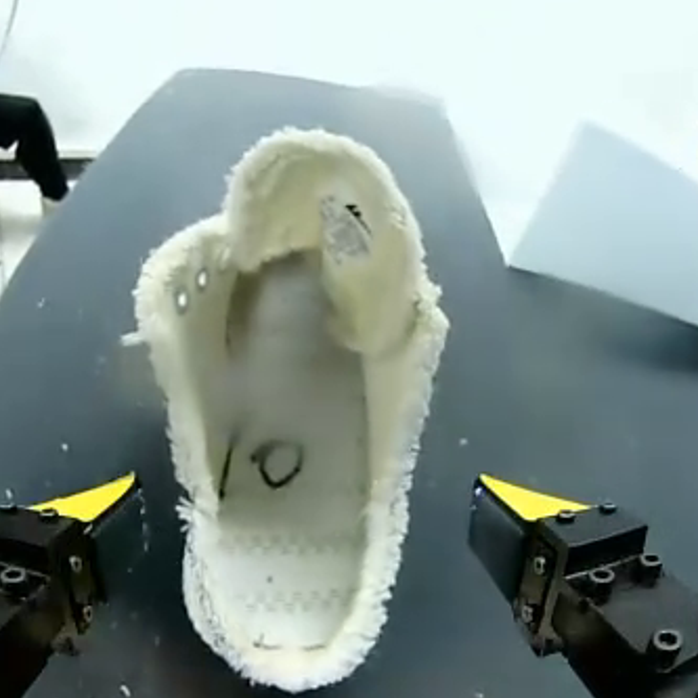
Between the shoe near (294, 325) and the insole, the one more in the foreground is the insole.
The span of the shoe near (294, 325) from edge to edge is 8.2 centimeters.
